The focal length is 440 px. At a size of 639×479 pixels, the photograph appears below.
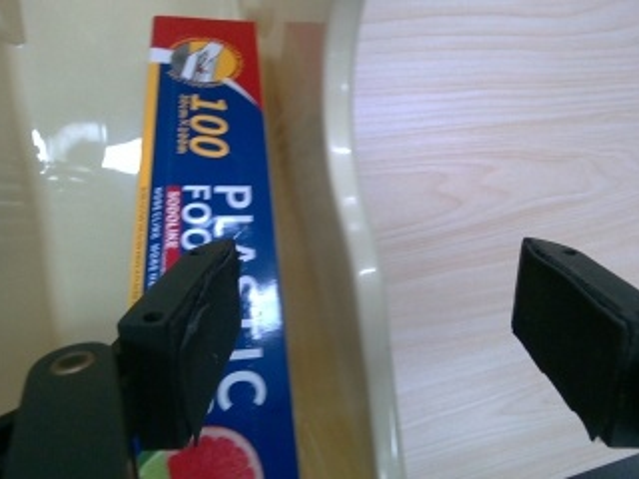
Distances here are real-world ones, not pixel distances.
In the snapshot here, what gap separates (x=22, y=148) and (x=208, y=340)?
0.229 m

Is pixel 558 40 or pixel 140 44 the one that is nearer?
pixel 140 44

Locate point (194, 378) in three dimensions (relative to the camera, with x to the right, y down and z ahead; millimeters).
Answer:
(-22, 24, 76)

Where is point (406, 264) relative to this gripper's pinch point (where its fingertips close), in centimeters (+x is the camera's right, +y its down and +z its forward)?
(4.8, 1.0, 19.3)

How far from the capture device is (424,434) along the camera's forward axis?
0.320 metres

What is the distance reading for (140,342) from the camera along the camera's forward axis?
69 mm

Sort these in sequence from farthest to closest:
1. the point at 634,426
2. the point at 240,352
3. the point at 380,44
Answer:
the point at 380,44
the point at 240,352
the point at 634,426

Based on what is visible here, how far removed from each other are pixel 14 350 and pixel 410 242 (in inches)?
9.31

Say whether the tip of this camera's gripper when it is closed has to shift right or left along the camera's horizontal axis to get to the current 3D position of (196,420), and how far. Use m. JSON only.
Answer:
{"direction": "left", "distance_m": 0.035}

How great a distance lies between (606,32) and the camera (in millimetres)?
326

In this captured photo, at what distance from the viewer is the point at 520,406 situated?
0.336m

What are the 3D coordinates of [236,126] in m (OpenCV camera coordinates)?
(-0.036, -0.050, 0.193)

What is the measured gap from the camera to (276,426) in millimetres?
131

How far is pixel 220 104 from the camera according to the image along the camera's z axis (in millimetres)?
198

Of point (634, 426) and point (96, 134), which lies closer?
point (634, 426)

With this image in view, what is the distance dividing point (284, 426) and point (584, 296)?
0.093 meters

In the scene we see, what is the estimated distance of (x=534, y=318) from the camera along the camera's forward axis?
9.3 cm

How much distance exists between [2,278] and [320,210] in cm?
16.5

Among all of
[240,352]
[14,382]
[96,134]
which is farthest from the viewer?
[96,134]

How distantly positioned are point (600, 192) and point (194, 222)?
322 mm

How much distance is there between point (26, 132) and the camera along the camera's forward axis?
0.816 feet

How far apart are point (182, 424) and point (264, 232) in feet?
0.329

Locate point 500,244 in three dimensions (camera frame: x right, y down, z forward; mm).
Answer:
(136, 4, 321)

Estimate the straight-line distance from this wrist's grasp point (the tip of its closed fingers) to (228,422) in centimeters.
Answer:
6.5

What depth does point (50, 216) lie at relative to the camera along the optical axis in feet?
0.835

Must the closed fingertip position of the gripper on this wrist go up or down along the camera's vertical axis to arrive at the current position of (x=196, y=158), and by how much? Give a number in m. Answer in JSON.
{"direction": "up", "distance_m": 0.041}

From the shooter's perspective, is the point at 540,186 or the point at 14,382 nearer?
the point at 14,382
